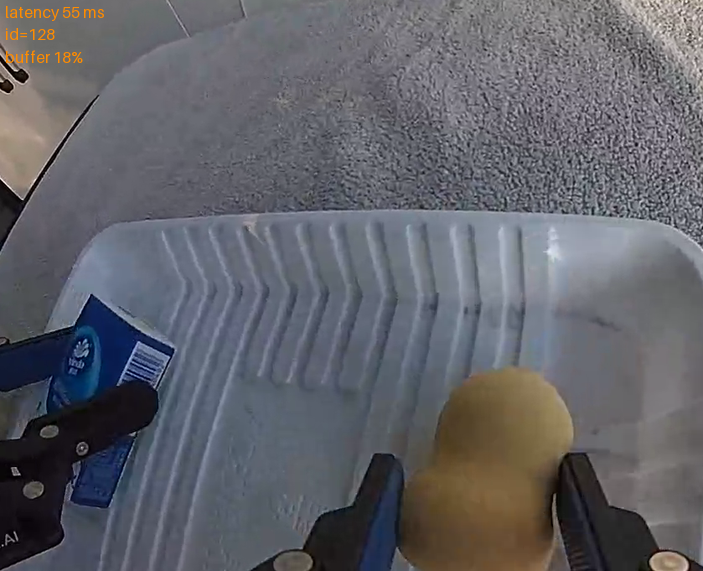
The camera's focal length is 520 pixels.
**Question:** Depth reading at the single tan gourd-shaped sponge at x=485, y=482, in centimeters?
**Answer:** Depth: 9.7 cm.

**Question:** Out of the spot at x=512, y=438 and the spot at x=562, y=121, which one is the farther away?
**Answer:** The spot at x=562, y=121 is further away.

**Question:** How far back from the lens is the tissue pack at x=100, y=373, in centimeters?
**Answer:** Its depth is about 18.0 cm.

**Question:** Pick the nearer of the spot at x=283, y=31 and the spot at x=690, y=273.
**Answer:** That would be the spot at x=690, y=273.

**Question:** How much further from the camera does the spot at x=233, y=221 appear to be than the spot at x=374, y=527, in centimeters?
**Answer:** The spot at x=233, y=221 is 11.4 cm farther back.

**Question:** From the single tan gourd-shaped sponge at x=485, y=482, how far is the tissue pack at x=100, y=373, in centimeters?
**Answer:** Close to 15.0 cm.

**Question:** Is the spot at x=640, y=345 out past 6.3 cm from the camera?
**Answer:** yes

